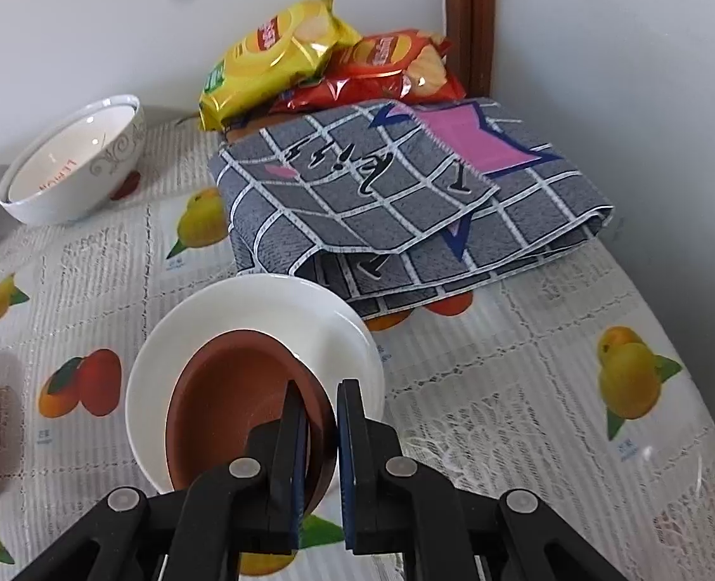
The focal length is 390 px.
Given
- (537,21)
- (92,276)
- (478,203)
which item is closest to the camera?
(478,203)

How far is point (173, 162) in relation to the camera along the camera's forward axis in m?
0.372

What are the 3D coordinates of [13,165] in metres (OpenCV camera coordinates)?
(-0.407, -0.153, 0.314)

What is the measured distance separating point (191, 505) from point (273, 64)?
14.61 inches

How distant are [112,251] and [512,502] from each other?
1.144 ft

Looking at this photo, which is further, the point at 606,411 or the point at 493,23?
the point at 493,23

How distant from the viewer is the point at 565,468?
18.0 centimetres

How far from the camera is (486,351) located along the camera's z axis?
0.743ft

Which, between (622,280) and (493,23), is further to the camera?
(493,23)

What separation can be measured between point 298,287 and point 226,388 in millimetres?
76

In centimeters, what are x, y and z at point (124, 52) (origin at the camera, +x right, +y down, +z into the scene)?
(-28.1, -29.9, 35.4)

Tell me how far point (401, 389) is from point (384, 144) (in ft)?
0.607

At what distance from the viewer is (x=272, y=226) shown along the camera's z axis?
216 mm

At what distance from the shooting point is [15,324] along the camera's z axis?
0.845ft

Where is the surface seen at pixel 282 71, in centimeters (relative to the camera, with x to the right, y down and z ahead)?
(-6.7, -20.8, 32.5)

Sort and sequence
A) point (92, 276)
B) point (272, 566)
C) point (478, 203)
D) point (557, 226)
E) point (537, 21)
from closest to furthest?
point (272, 566)
point (557, 226)
point (478, 203)
point (92, 276)
point (537, 21)

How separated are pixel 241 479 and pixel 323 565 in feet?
0.445

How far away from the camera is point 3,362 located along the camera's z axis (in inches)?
9.17

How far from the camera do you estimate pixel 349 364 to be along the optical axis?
0.178m

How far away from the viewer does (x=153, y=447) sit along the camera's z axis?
150 millimetres

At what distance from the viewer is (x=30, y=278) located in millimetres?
282

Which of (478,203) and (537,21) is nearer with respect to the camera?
(478,203)

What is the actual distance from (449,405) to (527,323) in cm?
7.6
